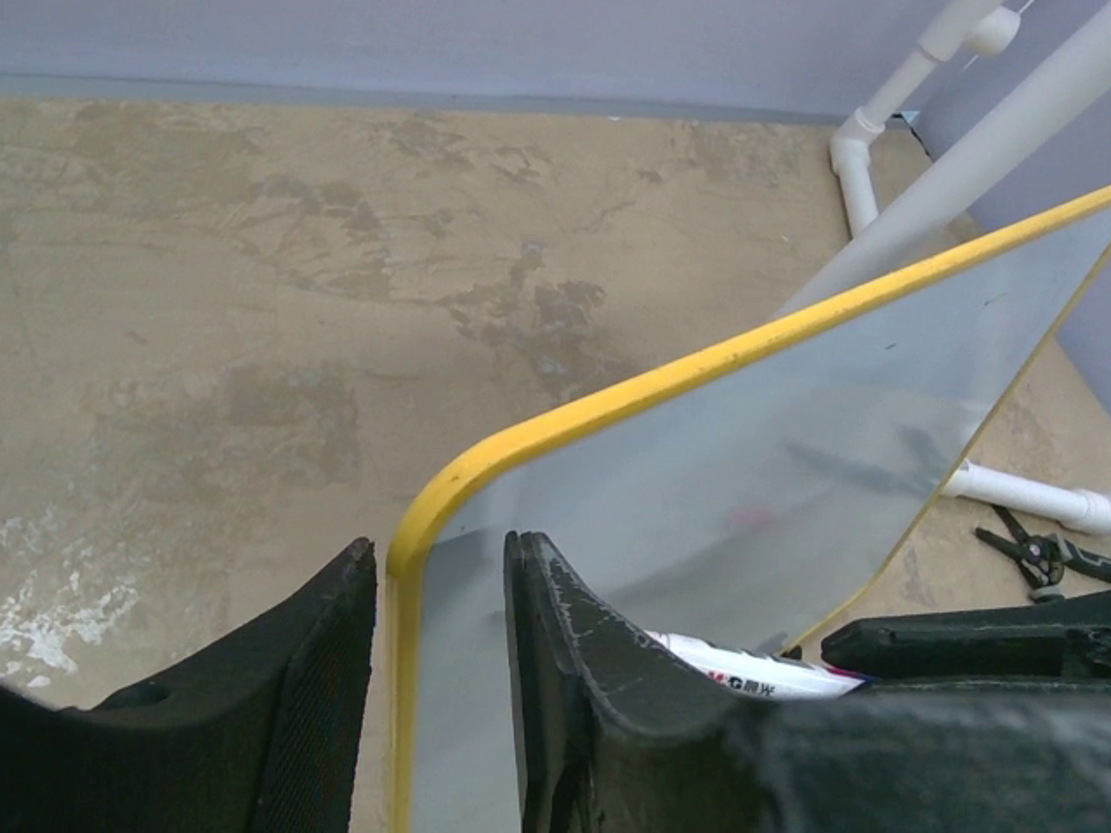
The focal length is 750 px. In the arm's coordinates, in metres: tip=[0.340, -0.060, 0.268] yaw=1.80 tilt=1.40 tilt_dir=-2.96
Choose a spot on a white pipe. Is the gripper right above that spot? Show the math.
White pipe: pixel (922, 212)
Where the gripper would land: (452, 545)
Gap right in the picture ≈ 0.231 m
Gap up in the picture ≈ 0.207 m
Picture right, in the arm's axes = (cos(yaw), sin(yaw)) = (cos(1.80), sin(1.80)) = (-0.227, 0.974)
Picture up, in the arm's axes = (-sin(yaw), cos(yaw)) = (-0.974, -0.227)
Move = gap right · picture right + gap up · picture up = 0.231 · (-0.227, 0.974) + 0.207 · (-0.974, -0.227) = (-0.254, 0.178) m
Goal = tip + move = (0.340, -0.060) + (-0.254, 0.178) = (0.086, 0.118) m
Distance to move = √((-0.254)² + 0.178²) = 0.310 m
Lined up (within 0.02 m)? 0.310 ≥ 0.02, so no
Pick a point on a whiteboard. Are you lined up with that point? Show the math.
Whiteboard: pixel (728, 485)
Where the gripper would land: (452, 545)
Gap right in the picture ≈ 0.087 m
Gap up in the picture ≈ 0.039 m
Picture right, in the arm's axes = (cos(yaw), sin(yaw)) = (cos(1.80), sin(1.80)) = (-0.227, 0.974)
Picture up, in the arm's axes = (-sin(yaw), cos(yaw)) = (-0.974, -0.227)
Move = gap right · picture right + gap up · picture up = 0.087 · (-0.227, 0.974) + 0.039 · (-0.974, -0.227) = (-0.058, 0.076) m
Goal = tip + move = (0.340, -0.060) + (-0.058, 0.076) = (0.282, 0.016) m
Distance to move = √((-0.058)² + 0.076²) = 0.096 m
Lined up (within 0.02 m)? 0.096 ≥ 0.02, so no
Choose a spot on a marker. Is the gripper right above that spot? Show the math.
Marker: pixel (769, 677)
Where the gripper would land: (452, 545)
Gap right in the picture ≈ 0.073 m
Gap up in the picture ≈ -0.020 m
Picture right, in the arm's axes = (cos(yaw), sin(yaw)) = (cos(1.80), sin(1.80)) = (-0.227, 0.974)
Picture up, in the arm's axes = (-sin(yaw), cos(yaw)) = (-0.974, -0.227)
Move = gap right · picture right + gap up · picture up = 0.073 · (-0.227, 0.974) + (-0.020) · (-0.974, -0.227) = (0.003, 0.076) m
Goal = tip + move = (0.340, -0.060) + (0.003, 0.076) = (0.343, 0.016) m
Distance to move = √(0.003² + 0.076²) = 0.076 m
Lined up (within 0.02 m)? 0.076 ≥ 0.02, so no
